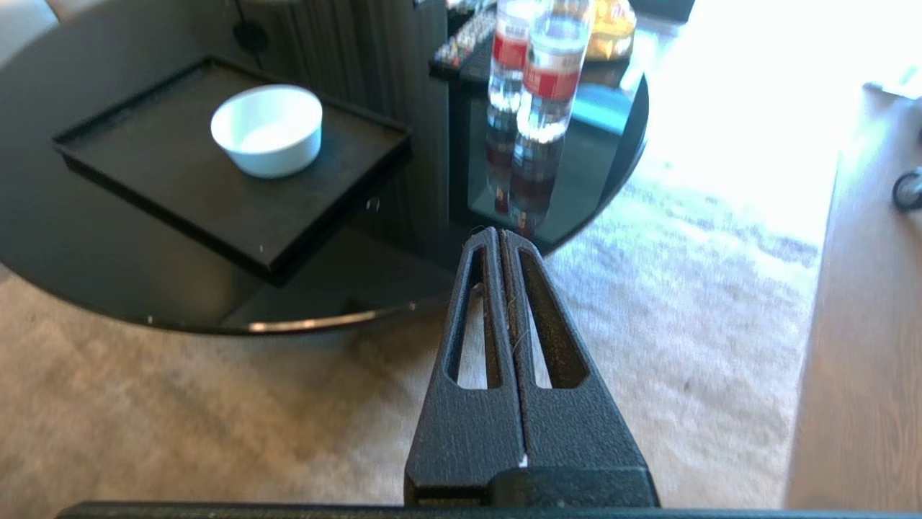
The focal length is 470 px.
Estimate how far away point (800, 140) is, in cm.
130.3
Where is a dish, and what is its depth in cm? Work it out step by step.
Location: (267, 128)
Endpoints: (210, 131), (322, 131)
Apparent size = 322 - 210 = 112 px
Physical size ~ 12.2 cm
Depth = focal length * physical size / apparent size = 470 * 12.2 / 112 = 51.2 cm
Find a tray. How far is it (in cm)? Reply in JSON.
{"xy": [152, 152], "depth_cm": 54.2}
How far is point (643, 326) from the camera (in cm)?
92.0
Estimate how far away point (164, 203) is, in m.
0.477
